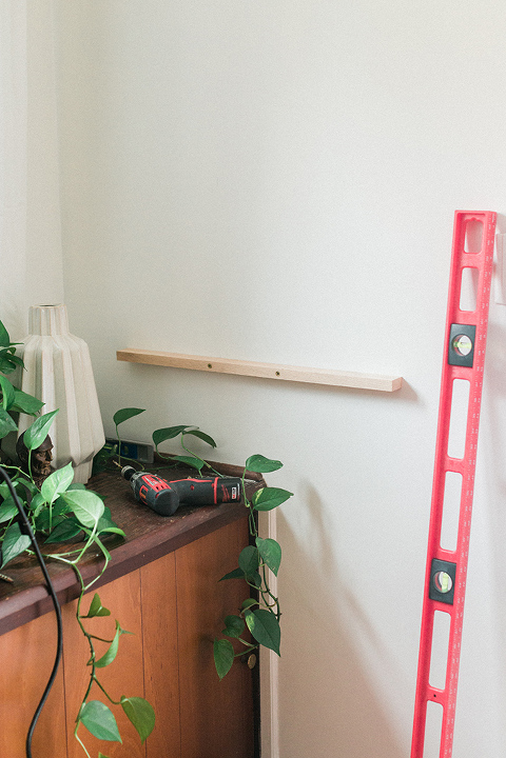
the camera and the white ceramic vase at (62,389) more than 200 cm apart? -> No.
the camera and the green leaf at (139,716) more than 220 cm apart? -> No.
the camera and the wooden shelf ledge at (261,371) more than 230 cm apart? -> No.
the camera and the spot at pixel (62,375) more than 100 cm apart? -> Yes.
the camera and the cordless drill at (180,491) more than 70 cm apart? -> Yes.
